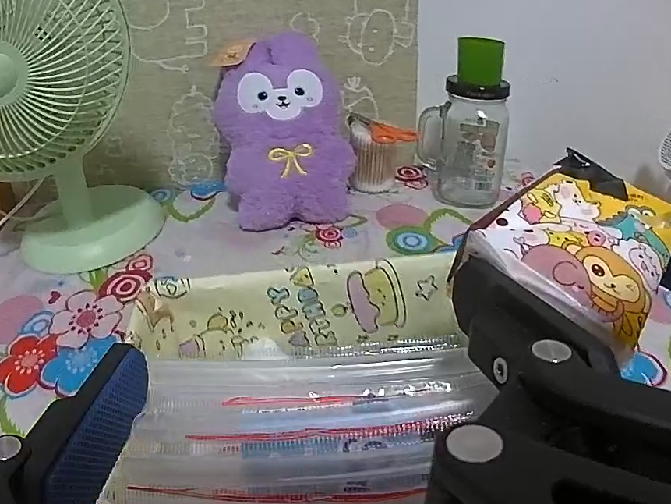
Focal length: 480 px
If someone said the purple plush is to the right of the yellow cartoon tissue pack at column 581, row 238 in this photo, would they be wrong? Answer: yes
Turn this photo 90° to the right: does the yellow cartoon tissue pack end up below or above the purple plush? Answer: below
